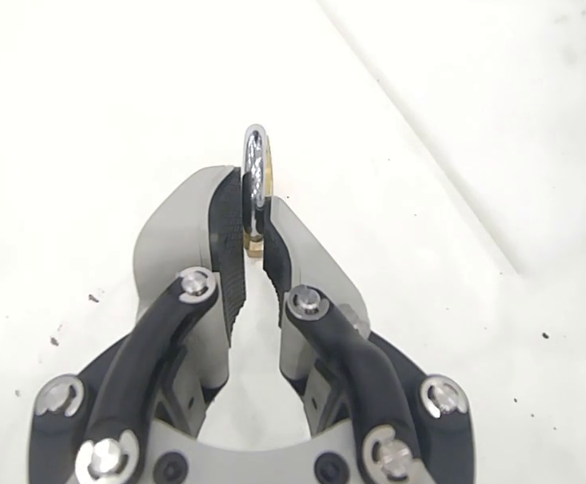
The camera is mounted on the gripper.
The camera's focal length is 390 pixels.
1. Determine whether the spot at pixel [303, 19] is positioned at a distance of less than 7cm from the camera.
No
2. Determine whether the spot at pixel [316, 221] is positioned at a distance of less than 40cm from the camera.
Yes
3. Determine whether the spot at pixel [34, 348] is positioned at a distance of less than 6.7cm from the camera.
No
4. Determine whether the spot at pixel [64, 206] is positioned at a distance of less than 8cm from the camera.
No
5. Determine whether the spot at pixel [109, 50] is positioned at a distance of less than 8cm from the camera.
No
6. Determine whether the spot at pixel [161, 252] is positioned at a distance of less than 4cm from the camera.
No
